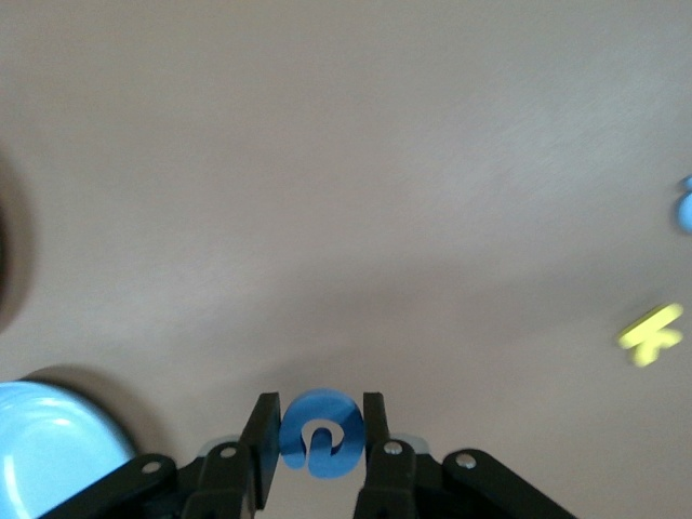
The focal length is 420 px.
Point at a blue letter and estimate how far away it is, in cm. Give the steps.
Position in the image: (320, 433)
Edges: (309, 470), (339, 391)
Apparent size = √((339 − 309)² + (470 − 391)²) = 85 px
True size ≈ 2.9 cm
Depth = focal length × true size / apparent size = 420 × 2.9 / 85 = 14.3 cm
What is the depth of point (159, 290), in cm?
30.6
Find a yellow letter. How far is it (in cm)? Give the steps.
Position in the image: (649, 334)
Edges: (643, 316), (666, 348)
Apparent size = √((666 − 643)² + (348 − 316)²) = 39 px
True size ≈ 2.4 cm
Depth = focal length × true size / apparent size = 420 × 2.4 / 39 = 25.8 cm
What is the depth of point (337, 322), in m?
0.28
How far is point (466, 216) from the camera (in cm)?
26.2
